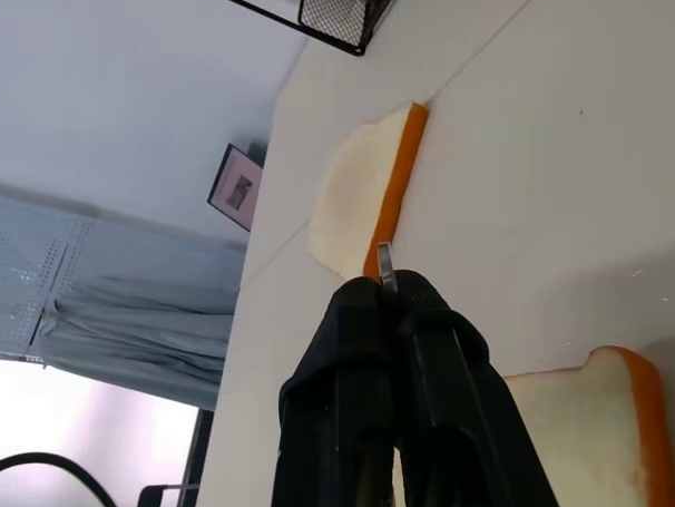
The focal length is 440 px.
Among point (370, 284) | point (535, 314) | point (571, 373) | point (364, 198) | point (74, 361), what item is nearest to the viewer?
point (370, 284)

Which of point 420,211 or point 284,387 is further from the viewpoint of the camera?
point 420,211

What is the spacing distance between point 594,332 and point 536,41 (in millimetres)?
126

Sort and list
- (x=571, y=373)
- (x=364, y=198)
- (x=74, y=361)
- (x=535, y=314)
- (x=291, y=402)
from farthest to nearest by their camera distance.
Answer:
(x=74, y=361) > (x=364, y=198) > (x=535, y=314) > (x=571, y=373) > (x=291, y=402)

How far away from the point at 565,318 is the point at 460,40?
17.6 centimetres

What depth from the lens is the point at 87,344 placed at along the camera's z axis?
1282 mm

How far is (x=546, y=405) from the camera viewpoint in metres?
0.122

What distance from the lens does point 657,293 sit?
0.363 feet

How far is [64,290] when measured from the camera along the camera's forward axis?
4.299 feet

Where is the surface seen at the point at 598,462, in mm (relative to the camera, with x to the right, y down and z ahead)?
(62, 50, 105)

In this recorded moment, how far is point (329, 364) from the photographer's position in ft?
0.212

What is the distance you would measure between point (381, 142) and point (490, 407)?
0.780ft

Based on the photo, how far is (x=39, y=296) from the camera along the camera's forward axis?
128.6 cm

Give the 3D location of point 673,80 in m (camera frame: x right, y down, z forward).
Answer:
(0.093, -0.048, 0.121)

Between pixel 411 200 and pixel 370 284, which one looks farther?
pixel 411 200

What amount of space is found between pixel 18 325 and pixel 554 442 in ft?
5.016

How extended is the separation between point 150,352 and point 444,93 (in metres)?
1.281

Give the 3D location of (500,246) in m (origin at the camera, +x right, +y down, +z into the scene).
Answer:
(0.063, -0.003, 0.170)

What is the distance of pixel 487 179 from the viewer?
189 mm

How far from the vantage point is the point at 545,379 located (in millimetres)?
124

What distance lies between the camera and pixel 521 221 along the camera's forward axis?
0.163m

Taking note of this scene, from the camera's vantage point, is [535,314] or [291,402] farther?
[535,314]

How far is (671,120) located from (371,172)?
179 mm
